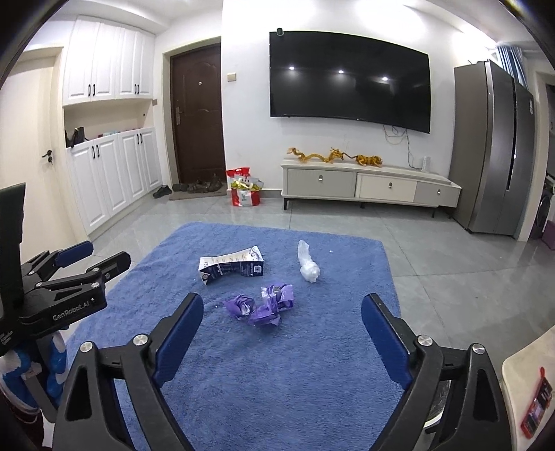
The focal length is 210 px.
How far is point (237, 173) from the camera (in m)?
1.881
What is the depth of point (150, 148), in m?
2.223
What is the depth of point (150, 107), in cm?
206.6
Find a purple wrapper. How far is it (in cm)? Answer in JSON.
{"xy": [241, 306], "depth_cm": 30.0}
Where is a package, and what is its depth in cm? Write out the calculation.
Location: (247, 262)
Edge pixels: (198, 270), (263, 260)
Apparent size = √((263 - 198)² + (270 - 260)²) = 66 px
True size ≈ 12.9 cm
Distance from the camera = focal length × true size / apparent size = 210 × 12.9 / 66 = 41.0 cm
